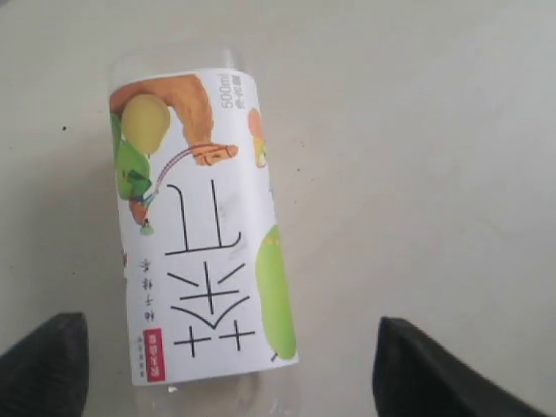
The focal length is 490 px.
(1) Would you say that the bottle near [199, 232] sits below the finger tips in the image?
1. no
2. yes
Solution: 1
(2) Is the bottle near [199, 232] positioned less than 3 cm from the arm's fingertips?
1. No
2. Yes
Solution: 1
